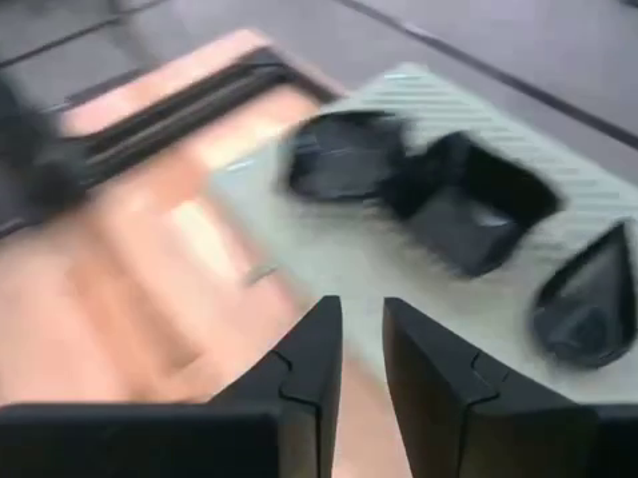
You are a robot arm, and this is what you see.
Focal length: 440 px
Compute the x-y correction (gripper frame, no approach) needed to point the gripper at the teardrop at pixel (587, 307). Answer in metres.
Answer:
It's 0.130 metres to the right and 0.058 metres down in the gripper's frame.
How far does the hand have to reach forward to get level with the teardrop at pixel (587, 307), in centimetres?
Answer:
10.7 centimetres forward.
